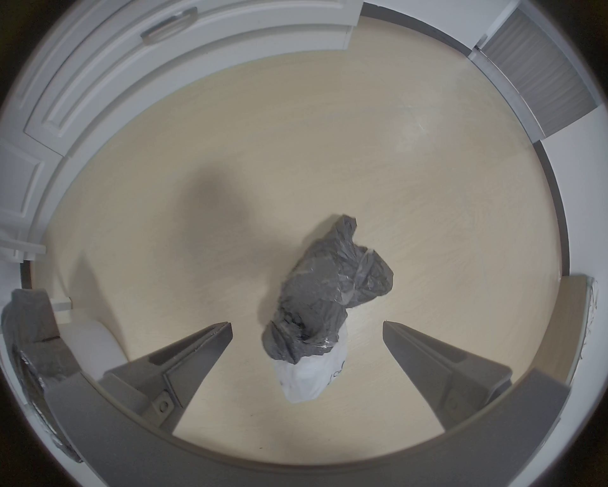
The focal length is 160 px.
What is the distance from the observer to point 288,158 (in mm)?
224

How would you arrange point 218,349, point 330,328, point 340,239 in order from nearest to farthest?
point 218,349 < point 330,328 < point 340,239

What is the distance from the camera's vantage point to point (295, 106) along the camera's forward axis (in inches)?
9.36

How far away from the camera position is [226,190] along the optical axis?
8.36 inches

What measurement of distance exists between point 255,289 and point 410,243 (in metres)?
0.235

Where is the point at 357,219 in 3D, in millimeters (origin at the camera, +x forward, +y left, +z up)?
(222, -74, 34)

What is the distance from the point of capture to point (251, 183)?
0.709 ft

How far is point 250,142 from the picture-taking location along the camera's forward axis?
0.733 ft

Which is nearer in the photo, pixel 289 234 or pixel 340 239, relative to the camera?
pixel 340 239

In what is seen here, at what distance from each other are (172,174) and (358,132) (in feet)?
1.040

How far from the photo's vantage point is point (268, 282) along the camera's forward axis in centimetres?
20.4

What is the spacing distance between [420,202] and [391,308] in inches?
6.97

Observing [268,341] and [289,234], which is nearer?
[268,341]

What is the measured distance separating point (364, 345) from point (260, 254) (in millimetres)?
194

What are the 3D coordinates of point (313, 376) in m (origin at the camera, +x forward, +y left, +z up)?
(0.125, -0.008, -0.121)

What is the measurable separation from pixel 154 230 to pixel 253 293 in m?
0.185

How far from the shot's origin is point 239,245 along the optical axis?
0.676 ft

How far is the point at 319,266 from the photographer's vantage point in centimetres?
16.2

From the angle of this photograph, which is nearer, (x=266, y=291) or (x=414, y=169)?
(x=266, y=291)

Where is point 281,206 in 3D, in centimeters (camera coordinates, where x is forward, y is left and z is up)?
(21.6, 3.0, 4.9)

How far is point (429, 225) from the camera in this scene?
0.764ft

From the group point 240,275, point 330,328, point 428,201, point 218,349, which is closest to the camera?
point 218,349

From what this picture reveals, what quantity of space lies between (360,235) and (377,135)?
0.616ft
